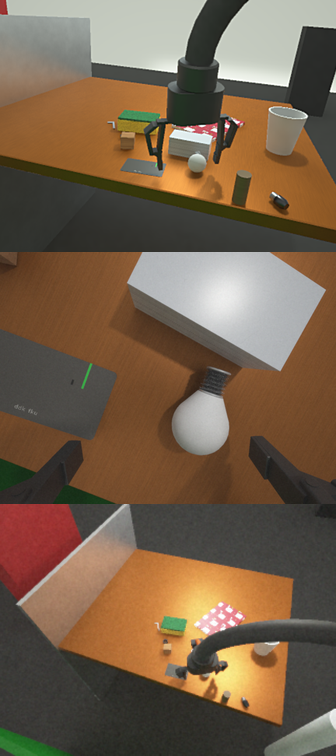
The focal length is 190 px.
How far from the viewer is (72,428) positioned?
0.14 meters

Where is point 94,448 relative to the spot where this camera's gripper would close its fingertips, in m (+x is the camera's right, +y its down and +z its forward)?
(-0.054, 0.007, 0.020)

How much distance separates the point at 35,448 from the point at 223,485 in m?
0.15

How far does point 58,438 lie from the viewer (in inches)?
5.37

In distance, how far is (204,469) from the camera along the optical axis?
5.85 inches

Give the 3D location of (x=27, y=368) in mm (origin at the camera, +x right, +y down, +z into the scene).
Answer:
(-98, -7, 129)

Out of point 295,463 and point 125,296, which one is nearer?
point 125,296

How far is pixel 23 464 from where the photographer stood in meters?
0.14

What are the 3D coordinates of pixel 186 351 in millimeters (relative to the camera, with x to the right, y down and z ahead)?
(14, -20, 138)

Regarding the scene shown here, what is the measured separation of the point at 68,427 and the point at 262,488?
16.2 centimetres

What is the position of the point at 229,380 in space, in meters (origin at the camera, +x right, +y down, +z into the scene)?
(0.048, 0.002, 0.143)

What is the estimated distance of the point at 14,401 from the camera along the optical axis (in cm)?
13.0

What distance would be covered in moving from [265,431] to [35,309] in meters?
0.19

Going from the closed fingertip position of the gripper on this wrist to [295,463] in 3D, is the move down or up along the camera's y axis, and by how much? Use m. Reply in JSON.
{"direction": "down", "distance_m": 0.026}

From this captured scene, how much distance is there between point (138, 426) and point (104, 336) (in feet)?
0.23

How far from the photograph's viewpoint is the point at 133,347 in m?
0.14

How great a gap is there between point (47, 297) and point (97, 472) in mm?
131

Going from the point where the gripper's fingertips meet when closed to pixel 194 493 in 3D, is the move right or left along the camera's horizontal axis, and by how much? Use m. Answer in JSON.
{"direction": "right", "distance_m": 0.023}

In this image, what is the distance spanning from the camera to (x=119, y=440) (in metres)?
0.14

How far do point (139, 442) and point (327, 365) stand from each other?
6.35 inches

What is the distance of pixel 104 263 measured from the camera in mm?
127

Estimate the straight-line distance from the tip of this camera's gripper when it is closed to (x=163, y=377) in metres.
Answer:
0.05

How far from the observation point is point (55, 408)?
0.437 feet
